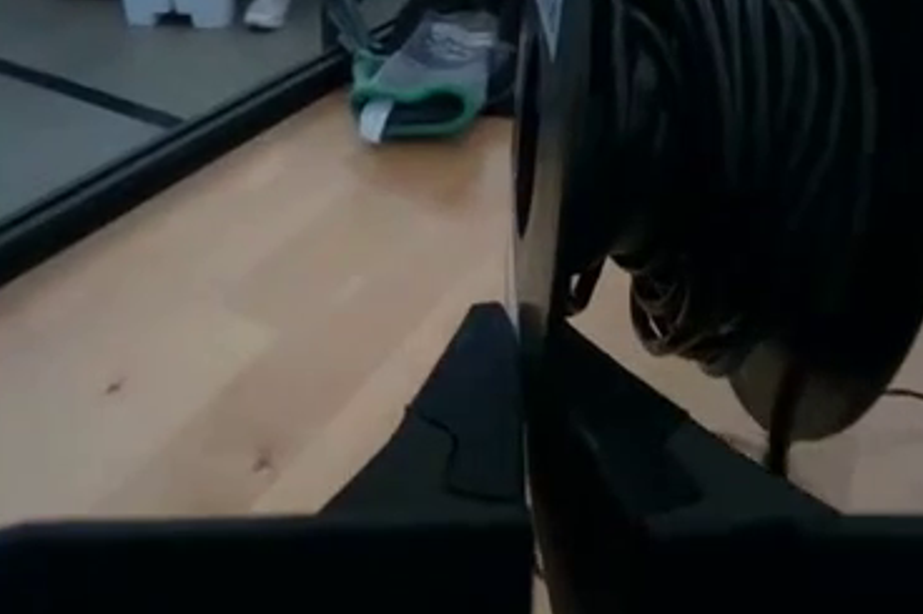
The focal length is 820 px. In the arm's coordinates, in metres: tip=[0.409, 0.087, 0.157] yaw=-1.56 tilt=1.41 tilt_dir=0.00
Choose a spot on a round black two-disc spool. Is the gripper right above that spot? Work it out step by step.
Round black two-disc spool: pixel (748, 129)
Spot straight below the gripper: (529, 351)
Gap right in the picture ≈ 0.022 m
Gap up in the picture ≈ 0.000 m
Picture right, in the arm's axes = (cos(yaw), sin(yaw)) = (cos(-1.56), sin(-1.56)) = (0.011, -1.000)
Picture up, in the arm's axes = (-sin(yaw), cos(yaw)) = (1.000, 0.011)
Move = gap right × picture right + gap up × picture up = 0.022 × (0.011, -1.000) + 0.000 × (1.000, 0.011) = (0.000, -0.022) m
Target = tip + move = (0.409, 0.087) + (0.000, -0.022) = (0.409, 0.065) m
Distance to move = √(0.000² + (-0.022)²) = 0.022 m
Lined up (within 0.02 m)? 0.022 ≥ 0.02, so no
